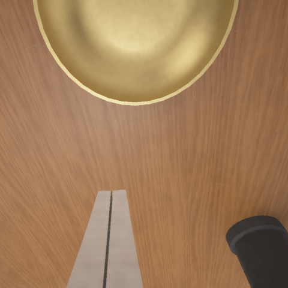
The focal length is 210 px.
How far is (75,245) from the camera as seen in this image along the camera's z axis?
1.157 feet

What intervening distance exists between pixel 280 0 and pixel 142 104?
0.471 feet

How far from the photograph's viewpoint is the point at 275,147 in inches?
10.44

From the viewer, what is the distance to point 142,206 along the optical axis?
0.309 metres

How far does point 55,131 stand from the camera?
232mm

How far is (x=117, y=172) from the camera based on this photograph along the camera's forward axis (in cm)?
27.1

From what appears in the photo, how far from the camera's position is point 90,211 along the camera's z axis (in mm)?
309

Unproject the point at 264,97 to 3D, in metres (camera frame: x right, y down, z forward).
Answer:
(0.128, -0.050, 0.228)

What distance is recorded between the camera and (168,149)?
0.256 meters

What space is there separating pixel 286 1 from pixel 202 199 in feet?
0.782

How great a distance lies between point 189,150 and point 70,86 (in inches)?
6.16

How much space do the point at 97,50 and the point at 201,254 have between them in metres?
0.383

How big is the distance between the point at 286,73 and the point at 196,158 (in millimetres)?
127

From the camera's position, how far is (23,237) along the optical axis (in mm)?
334

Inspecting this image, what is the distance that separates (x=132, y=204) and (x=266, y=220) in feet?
0.675

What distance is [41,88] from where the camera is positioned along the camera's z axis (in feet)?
0.671

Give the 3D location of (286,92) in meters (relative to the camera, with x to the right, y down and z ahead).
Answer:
(0.149, -0.054, 0.227)

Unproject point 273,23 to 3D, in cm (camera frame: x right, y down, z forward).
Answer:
(11.5, -10.7, 19.1)
